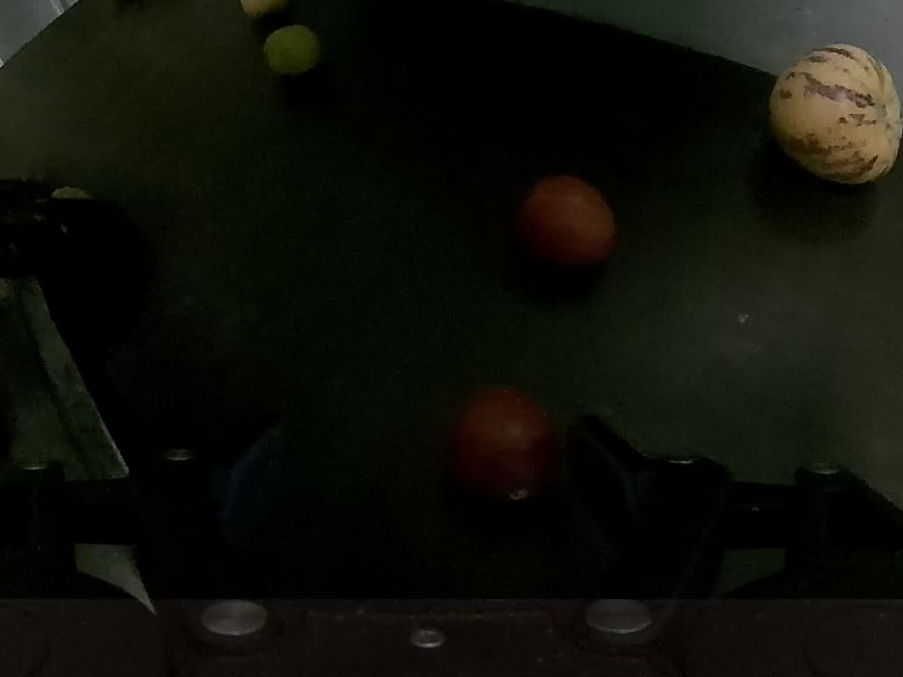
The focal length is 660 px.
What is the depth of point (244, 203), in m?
0.262
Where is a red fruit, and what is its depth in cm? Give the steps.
Position in the image: (505, 442)
Edge pixels: (505, 388), (505, 505)
Apparent span = 505 - 388 = 117 px
Real span ≈ 3.0 cm
Depth = focal length * real span / apparent span = 660 * 3.0 / 117 = 16.9 cm
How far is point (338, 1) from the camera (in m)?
0.343
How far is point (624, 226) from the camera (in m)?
0.223
